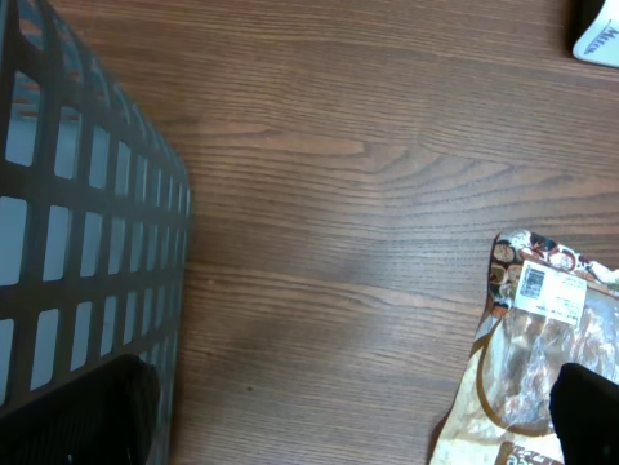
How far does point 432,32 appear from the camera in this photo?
1.197 feet

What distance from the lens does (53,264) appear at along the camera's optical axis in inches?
5.82

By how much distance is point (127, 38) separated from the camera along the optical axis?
15.12 inches

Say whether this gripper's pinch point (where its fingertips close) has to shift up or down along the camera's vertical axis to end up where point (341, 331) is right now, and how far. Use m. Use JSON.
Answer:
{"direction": "down", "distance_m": 0.050}

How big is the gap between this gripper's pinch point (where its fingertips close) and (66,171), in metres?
0.12

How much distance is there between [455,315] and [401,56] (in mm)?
233

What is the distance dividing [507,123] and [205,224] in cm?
27.8

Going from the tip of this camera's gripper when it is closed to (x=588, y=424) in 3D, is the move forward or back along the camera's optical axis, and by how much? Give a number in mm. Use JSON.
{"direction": "back", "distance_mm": 18}

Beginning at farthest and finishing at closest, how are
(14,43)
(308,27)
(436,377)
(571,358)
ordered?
(308,27)
(436,377)
(571,358)
(14,43)

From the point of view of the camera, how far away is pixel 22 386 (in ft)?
0.44

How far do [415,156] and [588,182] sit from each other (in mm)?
156

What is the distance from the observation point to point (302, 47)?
37.2 cm

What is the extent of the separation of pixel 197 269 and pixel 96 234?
190 mm

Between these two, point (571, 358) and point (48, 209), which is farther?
point (571, 358)

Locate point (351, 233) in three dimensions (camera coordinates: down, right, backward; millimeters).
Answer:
(1, 37, -359)

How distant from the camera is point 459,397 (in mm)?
340

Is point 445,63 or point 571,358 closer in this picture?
point 571,358

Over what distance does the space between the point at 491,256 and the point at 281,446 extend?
0.24 m

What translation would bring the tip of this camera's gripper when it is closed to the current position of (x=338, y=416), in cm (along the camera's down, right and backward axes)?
(12.1, 1.6, -25.6)

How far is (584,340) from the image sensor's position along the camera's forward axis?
298 mm

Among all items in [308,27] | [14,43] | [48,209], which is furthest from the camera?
[308,27]

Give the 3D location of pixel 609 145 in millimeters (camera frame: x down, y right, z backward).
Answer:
(-78, 268, -347)

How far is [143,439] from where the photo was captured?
101mm

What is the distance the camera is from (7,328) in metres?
0.13

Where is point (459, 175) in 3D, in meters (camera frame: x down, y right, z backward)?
(-0.050, 0.132, -0.355)

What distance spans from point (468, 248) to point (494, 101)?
0.13 meters
